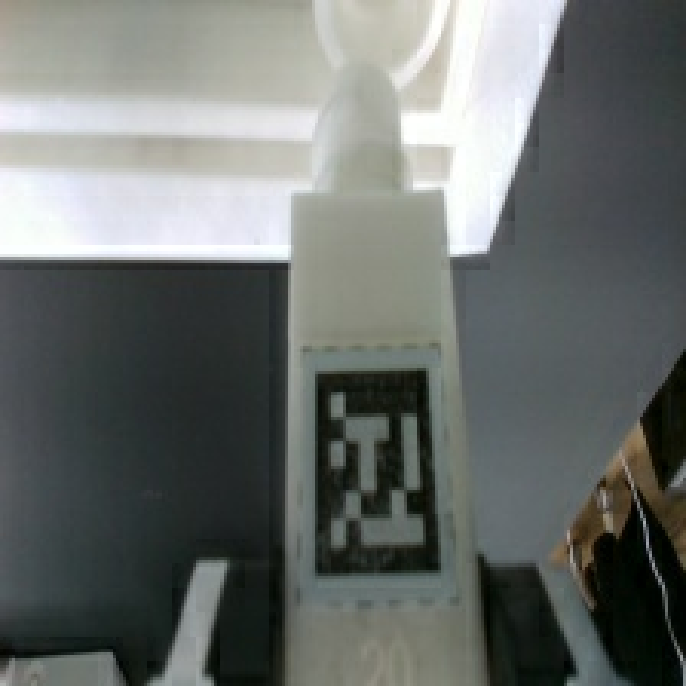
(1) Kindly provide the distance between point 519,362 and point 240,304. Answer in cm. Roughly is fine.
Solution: It's about 14 centimetres.
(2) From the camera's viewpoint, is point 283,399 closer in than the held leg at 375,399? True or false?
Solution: False
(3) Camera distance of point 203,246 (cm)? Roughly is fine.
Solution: Its depth is about 15 centimetres.
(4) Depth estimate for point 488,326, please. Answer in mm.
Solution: I'd say 228 millimetres.
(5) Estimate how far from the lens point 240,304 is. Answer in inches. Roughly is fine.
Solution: It's 8 inches away.
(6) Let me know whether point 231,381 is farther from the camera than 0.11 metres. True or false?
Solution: True
